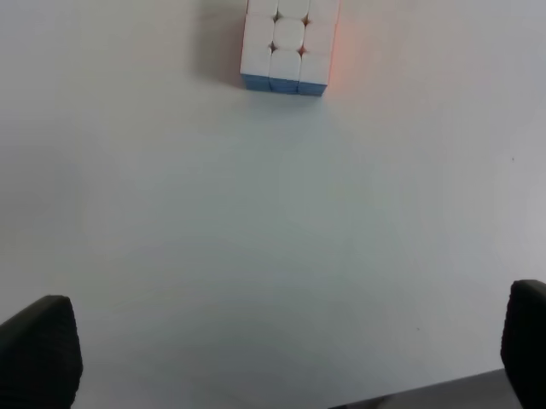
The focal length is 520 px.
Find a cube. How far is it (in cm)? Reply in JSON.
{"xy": [287, 47], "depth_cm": 32.0}
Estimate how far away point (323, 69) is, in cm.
32.1
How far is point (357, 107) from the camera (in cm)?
37.7
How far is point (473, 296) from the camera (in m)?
0.386
